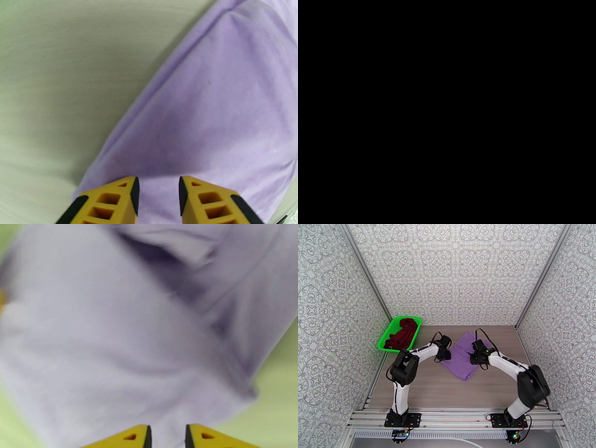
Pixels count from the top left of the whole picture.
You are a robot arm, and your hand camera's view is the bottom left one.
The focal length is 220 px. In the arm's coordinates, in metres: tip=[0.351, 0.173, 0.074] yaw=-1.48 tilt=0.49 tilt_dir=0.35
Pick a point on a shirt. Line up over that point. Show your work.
Shirt: pixel (121, 321)
Going straight down, the gripper lands at: (187, 391)
Gap right in the picture ≈ -0.050 m
Gap up in the picture ≈ 0.052 m
Picture right, in the arm's axes = (cos(yaw), sin(yaw)) = (cos(-1.48), sin(-1.48)) = (0.091, -0.996)
Picture up, in the arm's axes = (-sin(yaw), cos(yaw)) = (0.996, 0.091)
Move = gap right × picture right + gap up × picture up = -0.050 × (0.091, -0.996) + 0.052 × (0.996, 0.091) = (0.047, 0.055) m
New position = tip + move = (0.351, 0.173) + (0.047, 0.055) = (0.398, 0.228) m
Distance to move = √(0.047² + 0.055²) = 0.072 m
Lined up before the move (within 0.02 m)? 0.072 ≥ 0.02, so no
